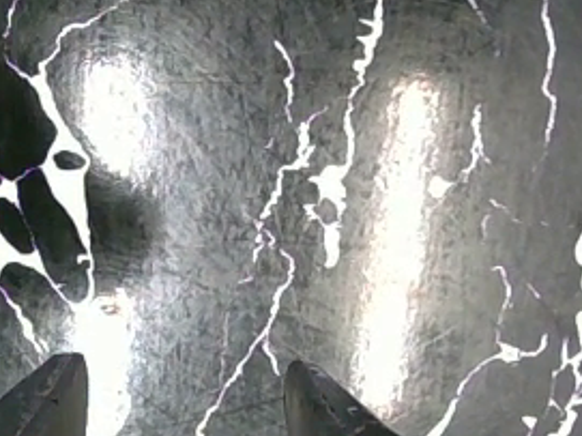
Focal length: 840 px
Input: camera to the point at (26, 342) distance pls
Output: approximately 7.6 in
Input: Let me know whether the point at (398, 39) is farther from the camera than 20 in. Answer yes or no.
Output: no
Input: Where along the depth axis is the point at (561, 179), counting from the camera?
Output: approximately 9.5 in
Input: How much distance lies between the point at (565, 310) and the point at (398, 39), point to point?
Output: approximately 3.8 in
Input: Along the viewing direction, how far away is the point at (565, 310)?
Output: approximately 10.0 in
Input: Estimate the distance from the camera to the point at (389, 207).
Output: approximately 8.8 in
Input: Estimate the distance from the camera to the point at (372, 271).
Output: approximately 8.9 in
